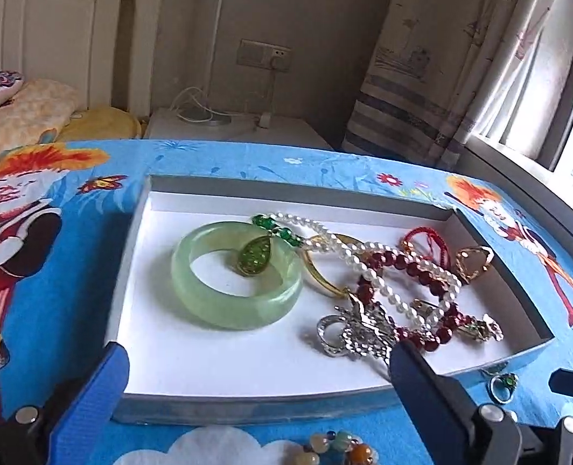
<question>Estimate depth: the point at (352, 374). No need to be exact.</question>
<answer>17 cm.</answer>
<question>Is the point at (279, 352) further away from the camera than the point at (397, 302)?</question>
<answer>No.</answer>
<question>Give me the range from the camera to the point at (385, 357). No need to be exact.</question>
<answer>17 cm.</answer>
